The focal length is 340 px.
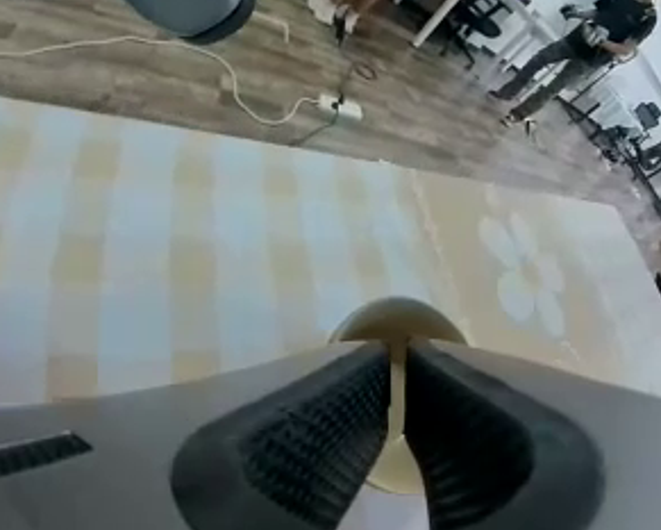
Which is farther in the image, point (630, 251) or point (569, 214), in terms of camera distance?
point (630, 251)

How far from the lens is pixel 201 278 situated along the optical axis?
0.818ft

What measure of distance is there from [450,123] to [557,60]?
1293 mm

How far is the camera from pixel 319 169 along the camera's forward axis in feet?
1.096

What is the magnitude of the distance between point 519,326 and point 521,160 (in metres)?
2.665

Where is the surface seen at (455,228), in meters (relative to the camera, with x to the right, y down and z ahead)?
(0.149, -0.040, 0.394)

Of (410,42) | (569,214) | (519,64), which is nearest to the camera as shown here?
(569,214)

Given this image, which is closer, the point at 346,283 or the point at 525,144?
the point at 346,283

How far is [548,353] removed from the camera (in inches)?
14.93

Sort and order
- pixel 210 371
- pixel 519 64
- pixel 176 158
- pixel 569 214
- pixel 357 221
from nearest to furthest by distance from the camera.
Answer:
pixel 210 371 → pixel 176 158 → pixel 357 221 → pixel 569 214 → pixel 519 64

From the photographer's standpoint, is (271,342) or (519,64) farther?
(519,64)

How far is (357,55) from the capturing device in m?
1.959

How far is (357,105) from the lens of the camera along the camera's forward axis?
1.717m

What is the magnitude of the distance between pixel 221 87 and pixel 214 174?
1.332 metres

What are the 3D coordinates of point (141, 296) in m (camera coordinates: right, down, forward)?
(-0.125, 0.025, 0.227)

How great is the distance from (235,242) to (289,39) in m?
1.895

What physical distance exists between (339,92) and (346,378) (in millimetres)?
1888

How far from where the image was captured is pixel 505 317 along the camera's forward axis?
1.221 feet

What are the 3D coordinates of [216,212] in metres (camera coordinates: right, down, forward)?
(-0.091, -0.039, 0.271)

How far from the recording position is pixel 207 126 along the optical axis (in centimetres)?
127.1

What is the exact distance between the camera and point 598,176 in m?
3.425

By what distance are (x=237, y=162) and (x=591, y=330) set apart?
53.9 cm

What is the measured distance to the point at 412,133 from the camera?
6.230 feet
